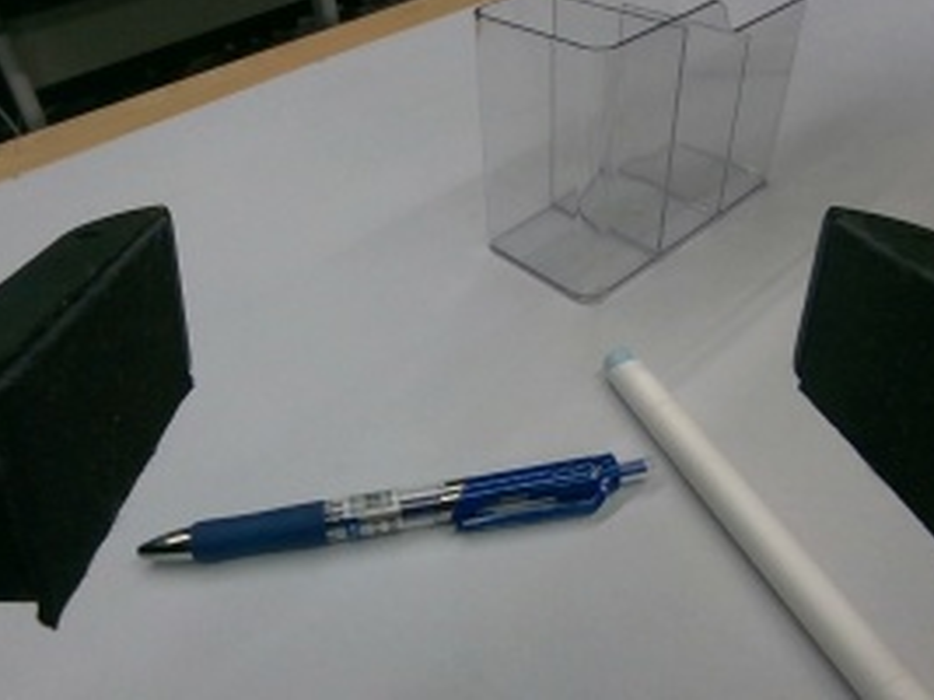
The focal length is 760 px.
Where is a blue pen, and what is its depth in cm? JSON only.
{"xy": [550, 491], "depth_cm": 22.2}
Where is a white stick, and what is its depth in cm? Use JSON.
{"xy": [722, 484], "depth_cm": 21.3}
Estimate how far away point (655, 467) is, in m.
0.232
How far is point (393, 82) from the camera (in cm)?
47.9
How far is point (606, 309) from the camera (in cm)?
29.3
